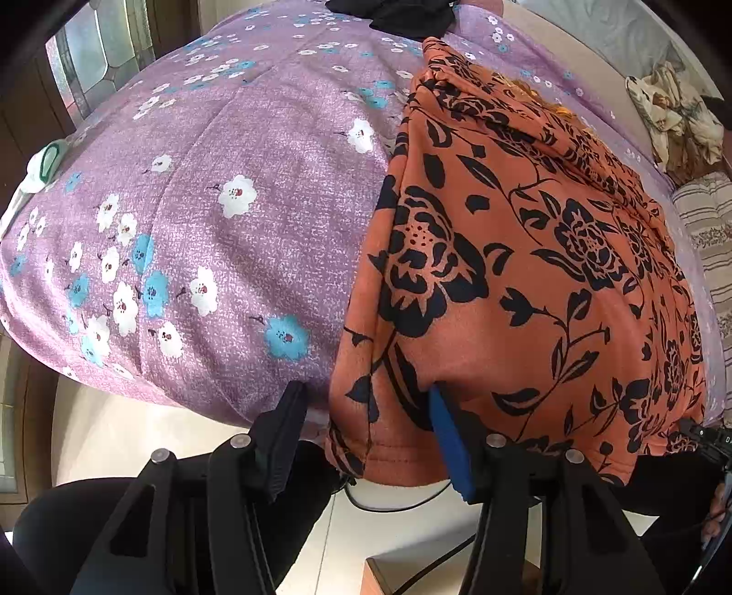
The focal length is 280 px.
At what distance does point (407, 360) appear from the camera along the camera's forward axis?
0.333ft

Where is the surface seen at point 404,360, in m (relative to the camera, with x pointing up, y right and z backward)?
(-0.017, 0.014, -0.101)

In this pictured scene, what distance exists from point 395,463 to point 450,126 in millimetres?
201

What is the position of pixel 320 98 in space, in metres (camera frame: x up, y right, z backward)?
(0.159, -0.033, -0.159)

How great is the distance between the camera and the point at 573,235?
0.147 meters

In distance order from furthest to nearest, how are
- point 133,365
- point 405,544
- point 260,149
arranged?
point 405,544 > point 260,149 > point 133,365

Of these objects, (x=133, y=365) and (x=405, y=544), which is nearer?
(x=133, y=365)

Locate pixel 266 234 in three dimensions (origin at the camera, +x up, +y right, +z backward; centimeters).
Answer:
(3.5, -4.2, -11.2)

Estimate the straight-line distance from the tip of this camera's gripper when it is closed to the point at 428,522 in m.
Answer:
0.734

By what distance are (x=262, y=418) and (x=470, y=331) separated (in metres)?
0.082

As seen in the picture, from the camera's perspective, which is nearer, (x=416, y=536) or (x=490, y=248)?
(x=490, y=248)

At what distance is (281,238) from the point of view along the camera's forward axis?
112 mm

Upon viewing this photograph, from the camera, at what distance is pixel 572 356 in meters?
0.113

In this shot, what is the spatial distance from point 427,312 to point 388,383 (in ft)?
0.100

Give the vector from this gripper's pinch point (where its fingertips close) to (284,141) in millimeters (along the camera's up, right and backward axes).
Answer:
(135, -46, -5)

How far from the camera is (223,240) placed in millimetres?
108

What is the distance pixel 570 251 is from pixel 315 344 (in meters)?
0.161

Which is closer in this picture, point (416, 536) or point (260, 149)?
point (260, 149)

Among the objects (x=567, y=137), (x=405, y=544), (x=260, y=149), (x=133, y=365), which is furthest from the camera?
(x=405, y=544)

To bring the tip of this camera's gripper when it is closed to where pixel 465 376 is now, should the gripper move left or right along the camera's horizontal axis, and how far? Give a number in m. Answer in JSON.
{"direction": "right", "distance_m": 0.039}

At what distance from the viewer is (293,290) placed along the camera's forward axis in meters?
0.106

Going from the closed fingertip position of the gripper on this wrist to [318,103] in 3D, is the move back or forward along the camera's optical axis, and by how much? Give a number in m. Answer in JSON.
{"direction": "forward", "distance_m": 0.026}

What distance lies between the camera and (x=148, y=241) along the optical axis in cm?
10.3

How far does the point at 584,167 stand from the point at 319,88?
0.260 metres

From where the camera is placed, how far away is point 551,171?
0.577ft

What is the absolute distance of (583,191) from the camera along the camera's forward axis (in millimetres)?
178

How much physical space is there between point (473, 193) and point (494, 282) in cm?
5.2
